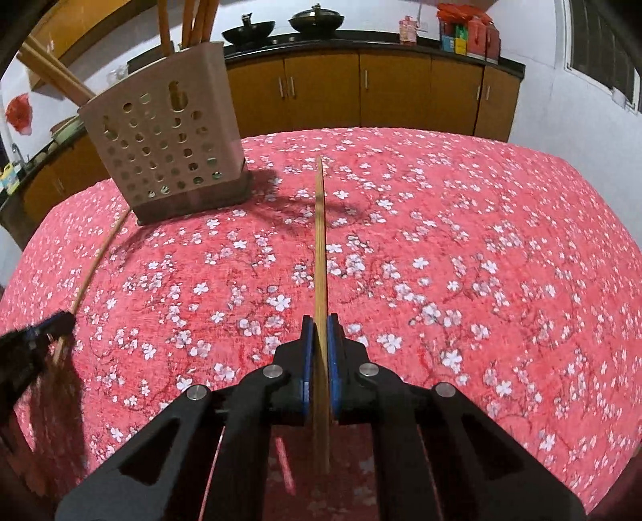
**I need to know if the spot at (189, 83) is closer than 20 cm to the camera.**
Yes.

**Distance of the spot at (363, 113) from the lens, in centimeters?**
116.8 cm from the camera.

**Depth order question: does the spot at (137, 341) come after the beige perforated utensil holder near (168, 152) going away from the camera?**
No.

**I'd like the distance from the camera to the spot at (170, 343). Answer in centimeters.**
Approximately 12.5 cm.

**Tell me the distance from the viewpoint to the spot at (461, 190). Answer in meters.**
Close to 0.208 m.

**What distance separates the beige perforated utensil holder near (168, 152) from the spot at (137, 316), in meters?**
Best guess: 0.129 m.

